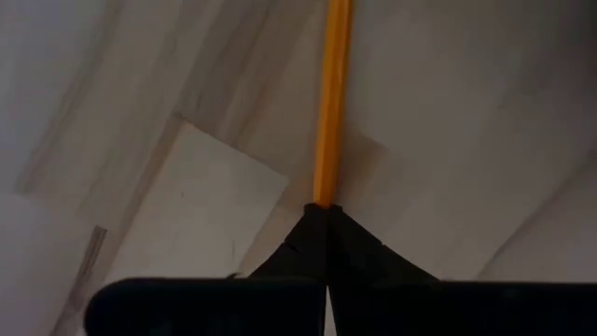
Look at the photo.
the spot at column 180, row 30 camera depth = 9.0 cm.
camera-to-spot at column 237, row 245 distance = 11.6 cm.
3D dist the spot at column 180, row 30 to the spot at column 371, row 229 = 9.5 cm.
